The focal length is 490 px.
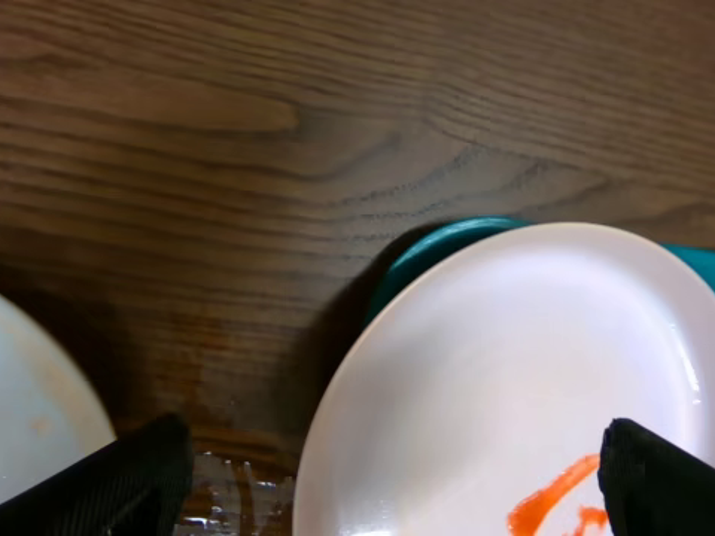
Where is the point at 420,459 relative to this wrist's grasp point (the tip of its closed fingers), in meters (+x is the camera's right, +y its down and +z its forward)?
(0.017, 0.037, 0.083)

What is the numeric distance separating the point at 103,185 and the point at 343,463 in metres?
0.129

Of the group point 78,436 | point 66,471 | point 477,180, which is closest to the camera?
point 66,471

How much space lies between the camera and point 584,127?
7.74 inches

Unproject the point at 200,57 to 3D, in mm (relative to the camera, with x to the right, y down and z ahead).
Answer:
(-57, -77, 180)

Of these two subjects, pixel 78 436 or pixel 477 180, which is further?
pixel 477 180

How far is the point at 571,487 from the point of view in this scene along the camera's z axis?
0.192m

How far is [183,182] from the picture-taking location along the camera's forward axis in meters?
0.182

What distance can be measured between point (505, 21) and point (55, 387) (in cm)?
21.1

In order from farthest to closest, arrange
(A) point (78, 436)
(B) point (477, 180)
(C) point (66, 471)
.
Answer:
1. (B) point (477, 180)
2. (A) point (78, 436)
3. (C) point (66, 471)

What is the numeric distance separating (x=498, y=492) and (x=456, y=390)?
0.158ft

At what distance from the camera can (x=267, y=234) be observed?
0.185m

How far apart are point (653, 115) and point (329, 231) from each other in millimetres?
149

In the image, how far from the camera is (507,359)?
0.588ft

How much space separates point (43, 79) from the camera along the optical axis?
17.6 cm

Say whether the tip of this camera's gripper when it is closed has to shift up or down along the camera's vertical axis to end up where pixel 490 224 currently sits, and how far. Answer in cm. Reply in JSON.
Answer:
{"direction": "up", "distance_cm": 5.1}

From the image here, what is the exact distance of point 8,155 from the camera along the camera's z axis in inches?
6.91

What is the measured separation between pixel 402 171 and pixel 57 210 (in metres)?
0.125

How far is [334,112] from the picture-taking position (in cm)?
18.6

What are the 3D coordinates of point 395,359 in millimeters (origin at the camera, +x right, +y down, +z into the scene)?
(14, 32, 168)

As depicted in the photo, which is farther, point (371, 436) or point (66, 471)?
point (371, 436)

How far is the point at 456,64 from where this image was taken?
190mm

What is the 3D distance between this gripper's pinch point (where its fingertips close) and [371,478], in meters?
0.089

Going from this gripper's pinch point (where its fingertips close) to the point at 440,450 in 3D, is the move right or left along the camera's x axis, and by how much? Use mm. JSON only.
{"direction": "right", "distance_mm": 24}

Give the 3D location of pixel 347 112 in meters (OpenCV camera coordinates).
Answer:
(-0.003, -0.060, 0.187)

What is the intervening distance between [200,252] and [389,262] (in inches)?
2.79
